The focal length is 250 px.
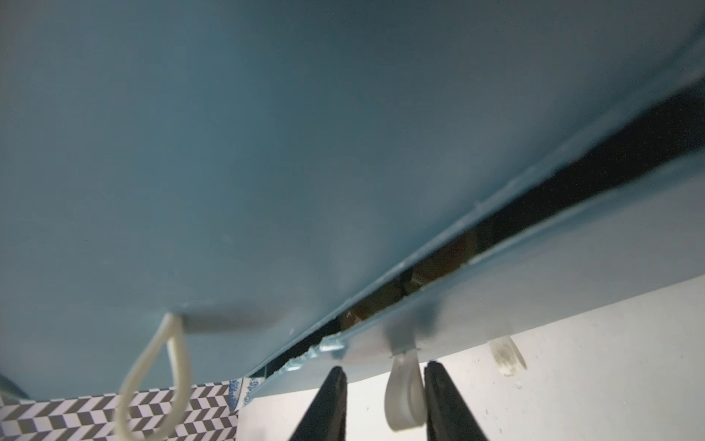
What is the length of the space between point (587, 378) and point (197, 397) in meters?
0.81

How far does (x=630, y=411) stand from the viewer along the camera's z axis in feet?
0.37

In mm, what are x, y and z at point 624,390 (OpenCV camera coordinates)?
(137, 80, 115)

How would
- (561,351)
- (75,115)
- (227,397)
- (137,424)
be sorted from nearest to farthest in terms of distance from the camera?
(75,115) < (561,351) < (137,424) < (227,397)

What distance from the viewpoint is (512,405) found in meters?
0.15

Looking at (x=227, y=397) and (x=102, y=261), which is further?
(x=227, y=397)

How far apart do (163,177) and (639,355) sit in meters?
0.20

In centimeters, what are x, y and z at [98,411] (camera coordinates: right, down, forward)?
(-53.5, 37.6, 53.8)

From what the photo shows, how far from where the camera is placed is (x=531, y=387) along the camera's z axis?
0.478 ft

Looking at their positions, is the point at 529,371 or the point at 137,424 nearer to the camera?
the point at 529,371

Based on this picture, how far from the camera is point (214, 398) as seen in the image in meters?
0.66

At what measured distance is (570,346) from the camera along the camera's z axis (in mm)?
136

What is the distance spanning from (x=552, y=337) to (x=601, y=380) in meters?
0.03

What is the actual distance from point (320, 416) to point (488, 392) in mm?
156

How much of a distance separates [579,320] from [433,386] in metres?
0.12

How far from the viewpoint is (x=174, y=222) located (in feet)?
0.14

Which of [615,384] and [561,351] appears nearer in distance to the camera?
[615,384]

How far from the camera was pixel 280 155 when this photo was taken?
0.04 m

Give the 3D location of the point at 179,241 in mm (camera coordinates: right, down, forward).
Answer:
(-30, 3, 44)

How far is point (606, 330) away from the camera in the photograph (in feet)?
0.41

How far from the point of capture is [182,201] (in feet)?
0.13

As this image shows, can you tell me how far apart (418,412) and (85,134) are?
0.10 m

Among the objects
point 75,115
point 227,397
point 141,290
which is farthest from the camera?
point 227,397
